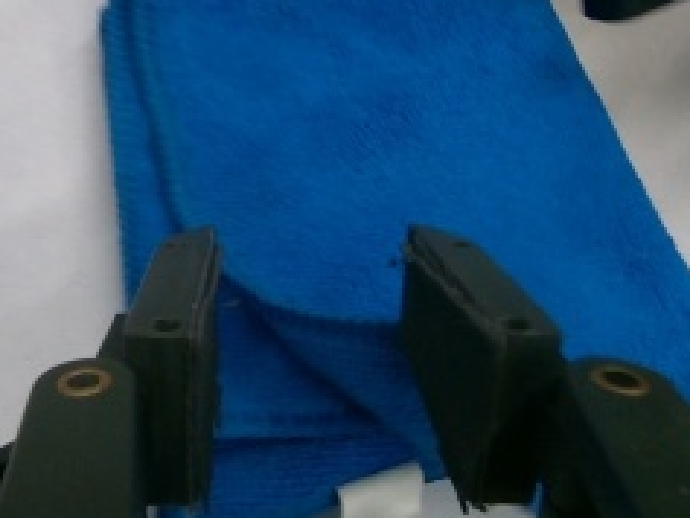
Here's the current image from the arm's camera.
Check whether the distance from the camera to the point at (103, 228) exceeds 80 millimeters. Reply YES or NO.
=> YES.
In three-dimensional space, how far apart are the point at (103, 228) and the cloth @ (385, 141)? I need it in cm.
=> About 8.4 centimeters.
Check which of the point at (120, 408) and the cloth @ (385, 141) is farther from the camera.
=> The cloth @ (385, 141).
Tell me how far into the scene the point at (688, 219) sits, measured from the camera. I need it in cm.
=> About 22.7 centimeters.
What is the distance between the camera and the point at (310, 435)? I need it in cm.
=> About 12.5 centimeters.
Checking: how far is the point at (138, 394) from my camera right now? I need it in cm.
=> About 6.8 centimeters.
